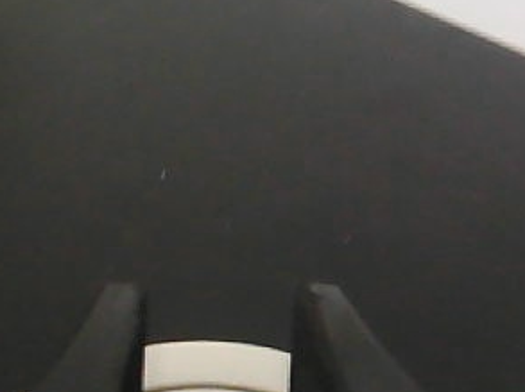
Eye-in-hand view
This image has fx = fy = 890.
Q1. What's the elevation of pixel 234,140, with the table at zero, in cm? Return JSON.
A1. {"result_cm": 0.0}

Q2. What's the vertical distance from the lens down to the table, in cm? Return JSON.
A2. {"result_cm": 26.5}

